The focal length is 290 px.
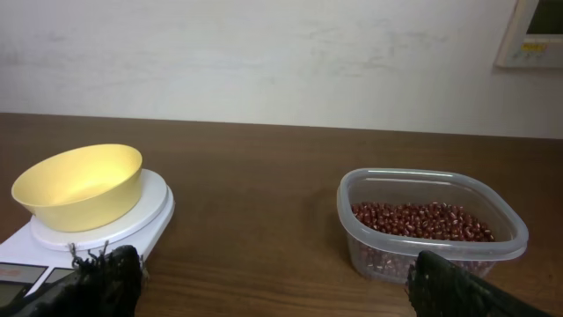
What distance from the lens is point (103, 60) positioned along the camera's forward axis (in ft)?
1.990

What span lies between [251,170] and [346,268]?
0.226 meters

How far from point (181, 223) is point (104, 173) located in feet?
0.383

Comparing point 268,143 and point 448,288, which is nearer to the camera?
point 448,288

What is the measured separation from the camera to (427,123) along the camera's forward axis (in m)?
0.596

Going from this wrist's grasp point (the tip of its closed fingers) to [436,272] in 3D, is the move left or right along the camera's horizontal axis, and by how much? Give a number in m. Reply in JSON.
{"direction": "right", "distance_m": 0.046}

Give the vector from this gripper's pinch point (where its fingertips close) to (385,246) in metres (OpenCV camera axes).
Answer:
(0.089, 0.039, 0.143)

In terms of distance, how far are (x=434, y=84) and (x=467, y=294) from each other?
581 mm

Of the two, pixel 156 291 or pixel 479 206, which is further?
pixel 479 206

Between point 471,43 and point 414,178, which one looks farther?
point 471,43

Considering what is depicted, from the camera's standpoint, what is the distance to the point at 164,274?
292 millimetres

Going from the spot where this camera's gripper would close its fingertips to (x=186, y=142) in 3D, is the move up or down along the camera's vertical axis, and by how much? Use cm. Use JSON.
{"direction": "up", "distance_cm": 6.6}

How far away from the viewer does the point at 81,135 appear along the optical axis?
585 millimetres

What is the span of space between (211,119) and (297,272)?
1.447 feet

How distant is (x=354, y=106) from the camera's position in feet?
1.957

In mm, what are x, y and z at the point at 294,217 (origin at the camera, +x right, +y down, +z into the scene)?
(20, 76, 371)

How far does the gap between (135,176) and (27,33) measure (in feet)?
1.813

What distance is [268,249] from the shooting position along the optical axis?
0.323m

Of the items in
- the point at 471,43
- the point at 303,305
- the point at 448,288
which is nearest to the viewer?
the point at 448,288

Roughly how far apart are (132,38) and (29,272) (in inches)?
18.67

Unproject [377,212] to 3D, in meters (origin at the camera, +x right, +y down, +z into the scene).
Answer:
(0.108, 0.060, 0.311)

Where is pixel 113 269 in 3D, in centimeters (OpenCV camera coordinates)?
(-4.7, 3.1, 8.0)

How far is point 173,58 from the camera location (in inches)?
23.19

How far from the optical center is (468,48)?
0.521 m

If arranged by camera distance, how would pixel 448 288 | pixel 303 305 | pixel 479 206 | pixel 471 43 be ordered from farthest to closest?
pixel 471 43 → pixel 479 206 → pixel 303 305 → pixel 448 288

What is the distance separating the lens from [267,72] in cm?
58.1

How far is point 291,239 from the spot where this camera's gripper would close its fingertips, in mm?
248
